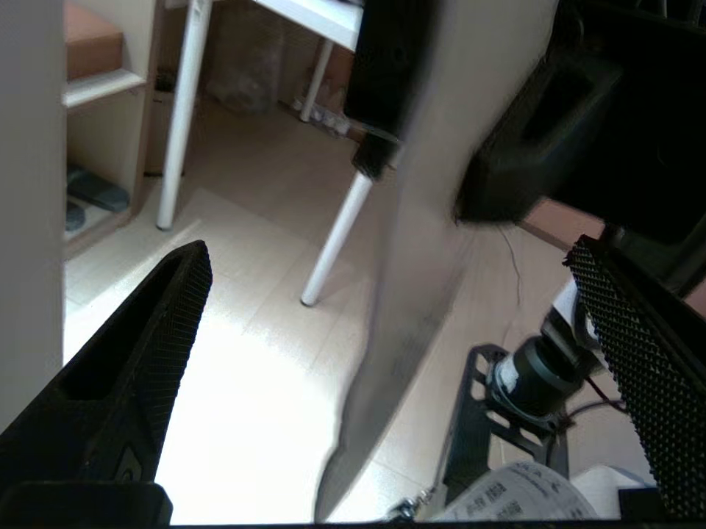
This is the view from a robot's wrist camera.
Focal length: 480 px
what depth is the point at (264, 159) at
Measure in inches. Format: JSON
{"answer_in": 72.6}
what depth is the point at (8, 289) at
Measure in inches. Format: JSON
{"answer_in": 14.2}
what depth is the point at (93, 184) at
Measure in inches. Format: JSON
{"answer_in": 50.1}
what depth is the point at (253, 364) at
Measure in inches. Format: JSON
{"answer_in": 46.3}
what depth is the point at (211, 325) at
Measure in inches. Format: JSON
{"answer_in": 47.5}
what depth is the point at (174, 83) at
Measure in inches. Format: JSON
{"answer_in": 56.8}
